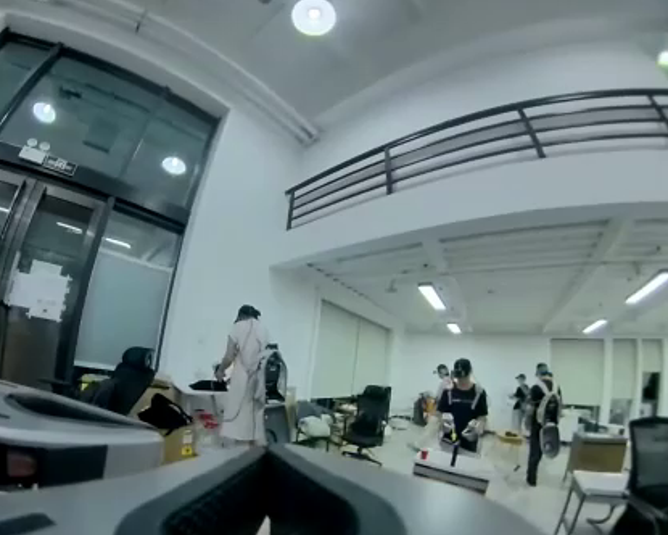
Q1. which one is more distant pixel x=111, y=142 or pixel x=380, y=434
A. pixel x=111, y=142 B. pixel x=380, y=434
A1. B

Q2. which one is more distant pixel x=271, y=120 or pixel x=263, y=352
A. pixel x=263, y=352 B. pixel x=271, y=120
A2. B

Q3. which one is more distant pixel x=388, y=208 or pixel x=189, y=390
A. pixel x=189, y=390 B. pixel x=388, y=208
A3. B

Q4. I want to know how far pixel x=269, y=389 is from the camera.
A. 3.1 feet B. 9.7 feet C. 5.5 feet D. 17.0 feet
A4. C

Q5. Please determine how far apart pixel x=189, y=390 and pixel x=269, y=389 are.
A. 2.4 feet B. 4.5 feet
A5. A

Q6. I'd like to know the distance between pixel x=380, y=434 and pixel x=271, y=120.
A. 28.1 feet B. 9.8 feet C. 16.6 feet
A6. C

